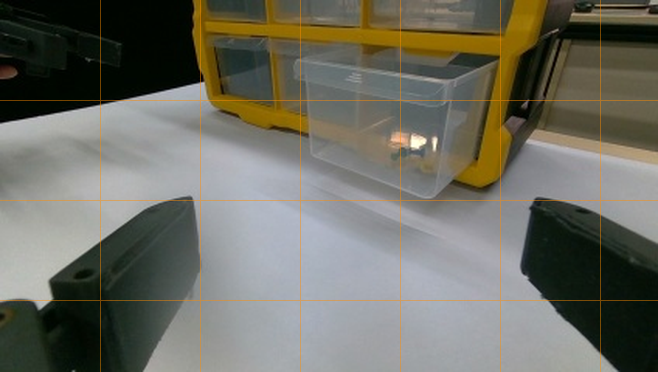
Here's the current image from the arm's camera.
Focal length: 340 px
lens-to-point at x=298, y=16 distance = 0.342 metres
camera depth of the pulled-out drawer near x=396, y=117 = 0.220 metres
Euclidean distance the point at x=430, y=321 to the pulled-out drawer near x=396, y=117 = 0.125 metres
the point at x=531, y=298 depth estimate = 0.182 metres
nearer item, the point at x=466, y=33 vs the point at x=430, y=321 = the point at x=430, y=321
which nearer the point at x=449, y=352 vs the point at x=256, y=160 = the point at x=449, y=352
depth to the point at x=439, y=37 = 0.251 metres
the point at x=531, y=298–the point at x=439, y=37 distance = 0.187 metres
